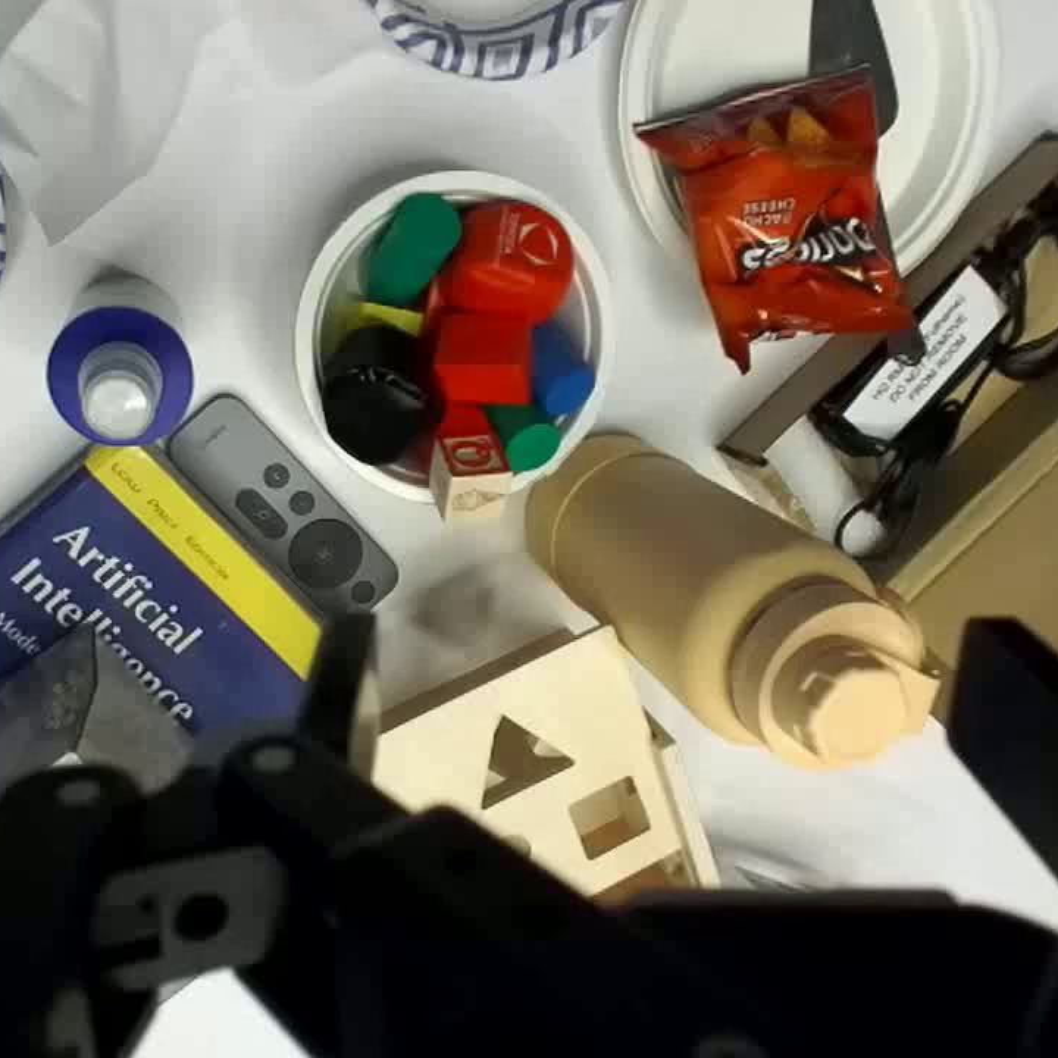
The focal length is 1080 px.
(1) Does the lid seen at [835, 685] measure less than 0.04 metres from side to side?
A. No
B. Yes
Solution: A
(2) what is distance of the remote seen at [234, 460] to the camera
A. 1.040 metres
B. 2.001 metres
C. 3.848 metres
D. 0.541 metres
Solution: D
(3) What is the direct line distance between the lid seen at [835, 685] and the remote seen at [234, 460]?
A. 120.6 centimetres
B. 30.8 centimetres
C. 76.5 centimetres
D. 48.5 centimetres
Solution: B
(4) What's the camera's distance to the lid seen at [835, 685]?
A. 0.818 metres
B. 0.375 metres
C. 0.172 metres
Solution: B
